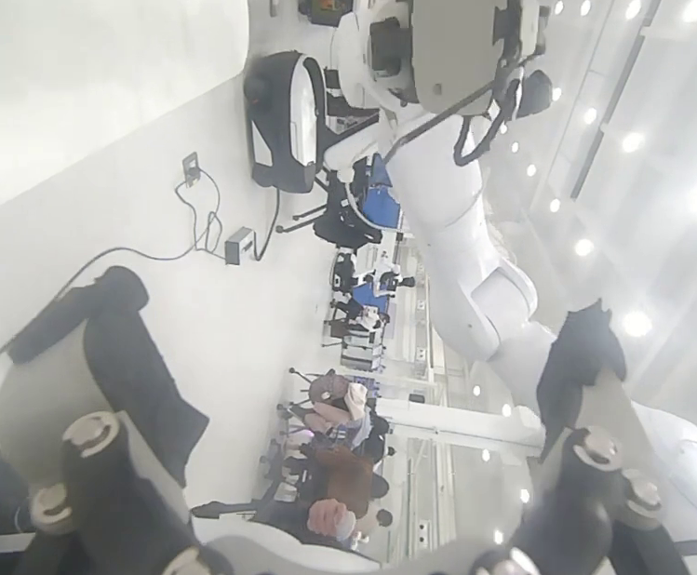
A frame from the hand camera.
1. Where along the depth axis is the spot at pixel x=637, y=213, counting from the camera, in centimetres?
506.4
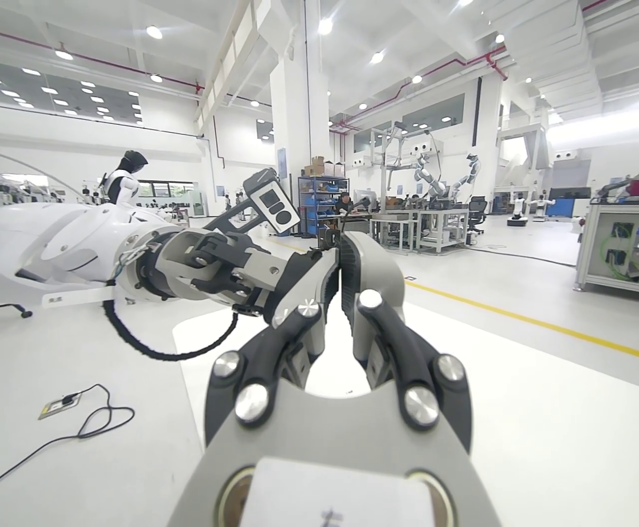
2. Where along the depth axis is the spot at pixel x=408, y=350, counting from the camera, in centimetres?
7.2
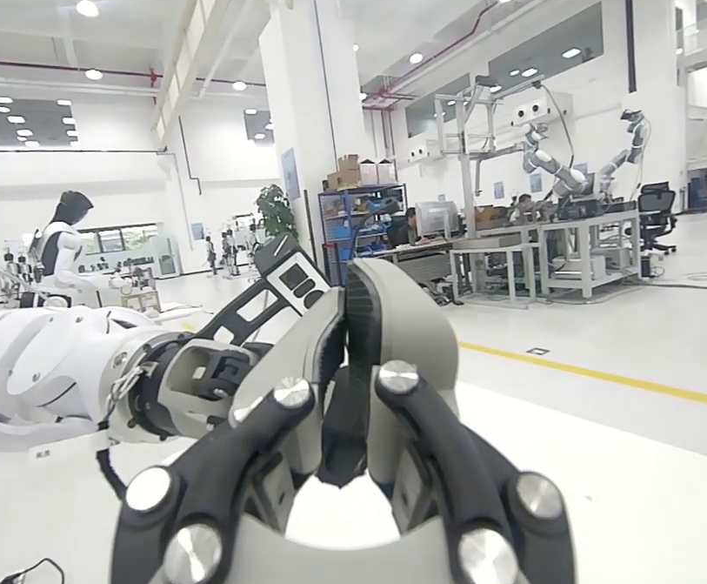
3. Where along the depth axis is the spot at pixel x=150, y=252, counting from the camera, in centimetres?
704.1
